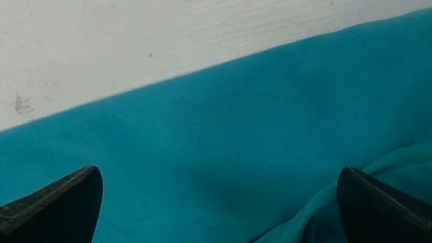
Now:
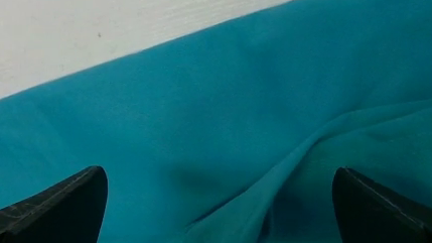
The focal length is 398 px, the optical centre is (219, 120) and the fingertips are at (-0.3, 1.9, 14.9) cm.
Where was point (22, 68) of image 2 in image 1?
[76, 84]
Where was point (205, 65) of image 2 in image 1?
[255, 89]
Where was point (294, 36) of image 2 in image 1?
[347, 64]
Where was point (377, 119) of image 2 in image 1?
out of view
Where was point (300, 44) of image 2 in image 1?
[353, 73]
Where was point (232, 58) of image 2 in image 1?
[282, 84]
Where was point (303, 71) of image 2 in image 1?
[355, 100]
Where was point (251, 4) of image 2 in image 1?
[302, 30]
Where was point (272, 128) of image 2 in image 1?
[321, 157]
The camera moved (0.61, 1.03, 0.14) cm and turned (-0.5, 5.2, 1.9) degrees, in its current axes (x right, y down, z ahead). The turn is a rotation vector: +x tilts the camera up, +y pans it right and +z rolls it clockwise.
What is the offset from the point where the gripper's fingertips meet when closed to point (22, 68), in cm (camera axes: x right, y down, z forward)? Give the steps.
In image 1: (76, 84)
Lens distortion: small
With the camera's turn undone = (76, 84) rotated by (0.5, -5.2, -1.9) degrees = (32, 85)
Shift in y = 85 − 68 = 17 px
Pixels from centre = 85 − 120 = -35 px
Depth = (focal length × move down − pixels from centre × move ahead) / shift = (398 × 1.03 − (-35) × 0.14) / 17 = (409.94 − (-4.9)) / 17 = 414.84 / 17 = 24.4 cm
Right of the camera ≈ -12.2 cm
Down from the camera ≈ -3.3 cm
From the fingertips = (right, down, depth) − fingertips = (-12.2, -3.3, 24.4) − (-0.3, 1.9, 14.9) = (-11.9, -5.2, 9.5) cm
Would the fingertips close on that exact spot? no
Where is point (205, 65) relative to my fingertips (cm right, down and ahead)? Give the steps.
In image 1: (255, 89)
Lens distortion: small
With the camera's turn undone = (255, 89) rotated by (0.5, -5.2, -1.9) degrees = (218, 85)
Shift in y = 85 − 65 = 20 px
Pixels from centre = 85 − 120 = -35 px
Depth = (focal length × move down − pixels from centre × move ahead) / shift = (398 × 1.03 − (-35) × 0.14) / 20 = (409.94 − (-4.9)) / 20 = 414.84 / 20 = 20.7 cm
Right of the camera = (x − centre x) × depth / focal length = (205 − 219) × 20.7 / 398 = -0.7 cm
Down from the camera = (y − centre y) × depth / focal length = (65 − 120) × 20.7 / 398 = -2.9 cm
From the fingertips = (right, down, depth) − fingertips = (-0.7, -2.9, 20.7) − (-0.3, 1.9, 14.9) = (-0.4, -4.8, 5.8) cm
Would the fingertips close on that exact spot? no
